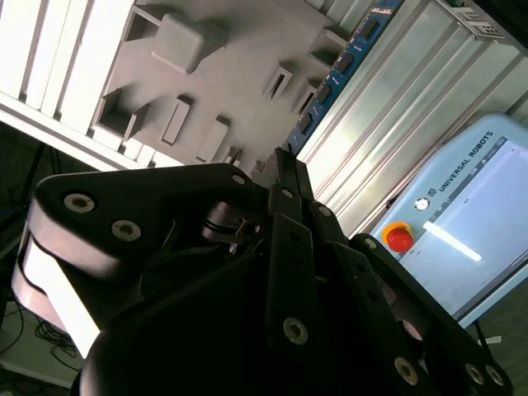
Measured across, the red button at (400, 241) comes to 2.9cm.
In camera coordinates, the red button at (400, 241) has a depth of 38.5cm.
